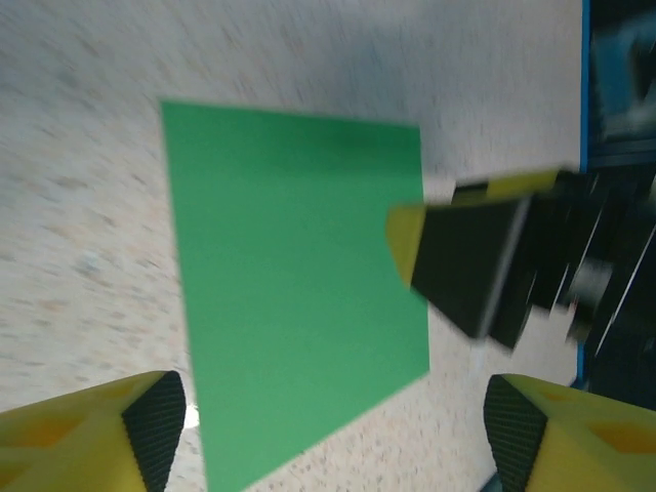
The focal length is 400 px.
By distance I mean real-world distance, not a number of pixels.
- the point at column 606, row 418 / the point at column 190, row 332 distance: 16.2 centimetres
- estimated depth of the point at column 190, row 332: 18.5 centimetres
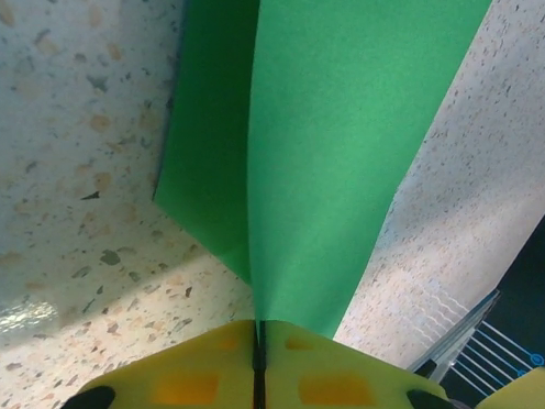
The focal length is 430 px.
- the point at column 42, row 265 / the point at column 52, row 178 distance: 1.8 centimetres
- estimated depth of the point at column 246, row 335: 8.1 centimetres
